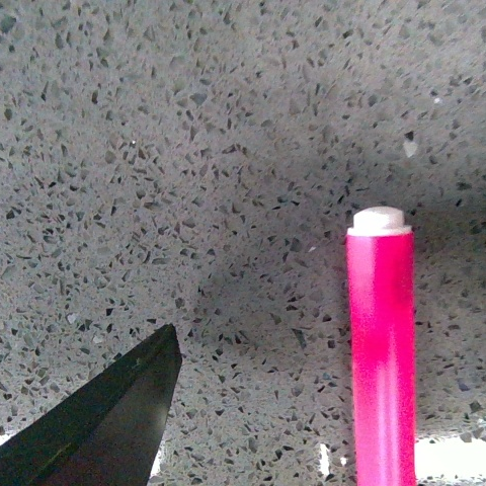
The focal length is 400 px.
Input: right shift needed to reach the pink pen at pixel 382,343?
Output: Yep.
